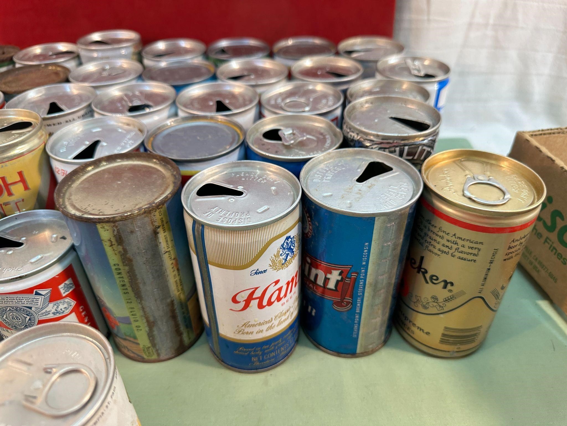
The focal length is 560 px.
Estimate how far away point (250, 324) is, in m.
0.353
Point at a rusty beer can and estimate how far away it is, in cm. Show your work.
Position in the image: (135, 251)
Edges: (106, 157), (167, 358)
Apparent span = √((167 - 106)² + (358 - 157)²) = 210 px
Real span ≈ 12.8 cm
Depth = focal length · real span / apparent span = 560 · 12.8 / 210 = 34.1 cm
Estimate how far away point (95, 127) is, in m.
0.401
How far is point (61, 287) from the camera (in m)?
0.347
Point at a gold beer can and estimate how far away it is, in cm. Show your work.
Position in the image: (464, 248)
Edges: (430, 354), (495, 154)
Apparent span = √((495 - 430)² + (354 - 154)²) = 210 px
Real span ≈ 13.0 cm
Depth = focal length · real span / apparent span = 560 · 13.0 / 210 = 34.7 cm
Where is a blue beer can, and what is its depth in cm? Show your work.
Position in the image: (354, 247)
Edges: (342, 356), (364, 150)
Apparent span = √((364 - 342)² + (356 - 150)²) = 207 px
Real span ≈ 12.8 cm
Depth = focal length · real span / apparent span = 560 · 12.8 / 207 = 34.6 cm
